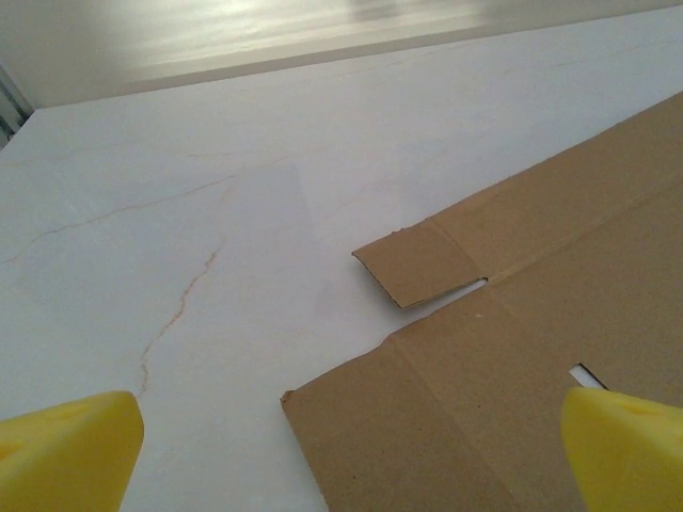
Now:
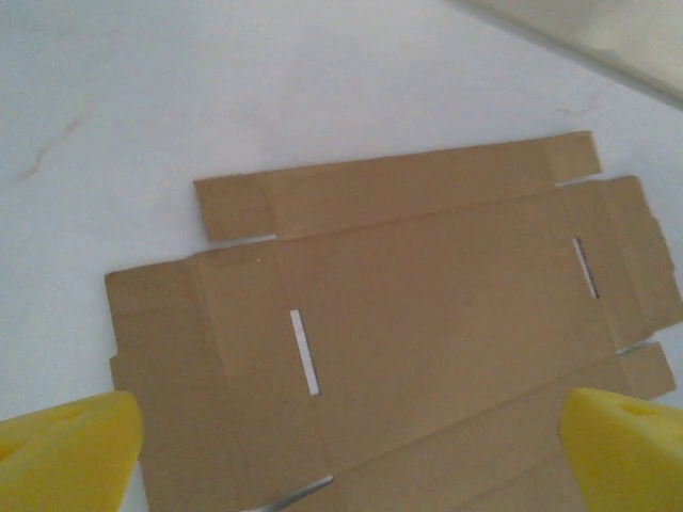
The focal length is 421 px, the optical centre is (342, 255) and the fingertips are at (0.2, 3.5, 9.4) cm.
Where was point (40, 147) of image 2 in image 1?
[183, 288]
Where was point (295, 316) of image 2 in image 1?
[580, 375]
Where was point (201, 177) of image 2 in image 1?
[359, 247]
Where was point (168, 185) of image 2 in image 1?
[324, 275]
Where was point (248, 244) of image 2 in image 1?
[454, 302]
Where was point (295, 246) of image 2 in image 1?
[518, 282]
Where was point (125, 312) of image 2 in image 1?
[321, 441]
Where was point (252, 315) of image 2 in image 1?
[512, 394]
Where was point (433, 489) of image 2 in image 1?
out of view
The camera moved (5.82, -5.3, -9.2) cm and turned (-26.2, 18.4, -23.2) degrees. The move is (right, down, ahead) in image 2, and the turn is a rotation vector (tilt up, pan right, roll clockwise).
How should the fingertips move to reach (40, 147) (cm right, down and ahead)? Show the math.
Same point in image 1: (183, 288)
Lens distortion: small
Corrected for the turn = (183, 288) rotated by (26.2, -18.4, 23.2) degrees = (14, -52)
Disparity in y = -52 − 147 = -199 px
Pixels from centre = -52 − 255 = -307 px
Depth = (focal length × move down − pixels from centre × move ahead) ÷ disparity = (421 × (-5.3) − (-307) × (-9.2)) ÷ (-199) = (-2231.3 − 2824.4) ÷ (-199) = -5055.7 ÷ (-199) = 25.4 cm
Right of the camera ≈ -18.5 cm
Down from the camera ≈ -6.6 cm
Offset = (right, down, depth) − fingertips = (-18.5, -6.6, 25.4) − (0.2, 3.5, 9.4) = (-18.7, -10.1, 16.0) cm
Is that point where the fingertips would close? no
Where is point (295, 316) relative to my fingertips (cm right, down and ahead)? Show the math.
Same point in image 1: (580, 375)
Lens distortion: small
Corrected for the turn = (580, 375) rotated by (26.2, -18.4, 23.2) degrees = (399, 227)
Disparity in x = 399 − 295 = 104 px
Pixels from centre = 399 − 342 = 57 px
Depth = (focal length × move right − pixels from centre × move ahead) ÷ disparity = (421 × 5.82 − 57 × (-9.2)) ÷ 104 = (2450.22 − (-524.4)) ÷ 104 = 2974.62 ÷ 104 = 28.6 cm
Right of the camera = (x − centre x) × depth ÷ focal length = (295 − 342) × 28.6 ÷ 421 = -3.2 cm
Down from the camera = (y − centre y) × depth ÷ focal length = (316 − 255) × 28.6 ÷ 421 = 4.1 cm
Offset = (right, down, depth) − fingertips = (-3.2, 4.1, 28.6) − (0.2, 3.5, 9.4) = (-3.4, 0.6, 19.2) cm
Is that point where the fingertips would close? no
